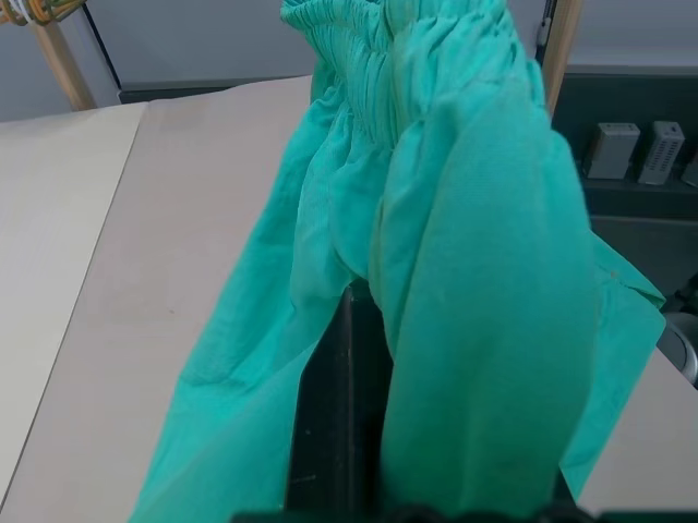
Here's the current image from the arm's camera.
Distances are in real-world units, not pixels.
I'd like to know the distance between the spot at pixel (563,32) and the spot at pixel (382,381).
=> 74.5 cm
Using depth, how far is the spot at pixel (407,287) from the spot at pixel (149,280)?
=> 31.8 cm
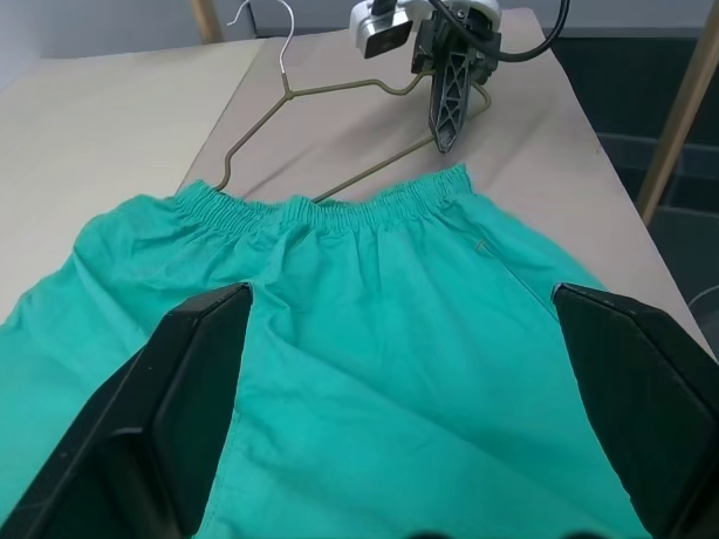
I'd like to know the distance between the spot at pixel (292,275) and the spot at pixel (459,389).
=> 13.1 cm
Using depth, how far is the spot at pixel (659,294) from the spot at pixel (460,422)?
=> 15.6 cm
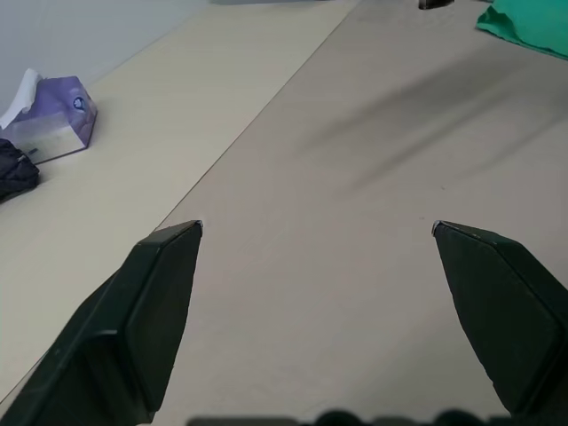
I'd like to know the distance between the spot at pixel (240,190) and the spot at pixel (35,349).
=> 21.4 cm
Using depth, how far is the spot at pixel (159,308) from the spot at pixel (144,315)?
=> 0.6 cm
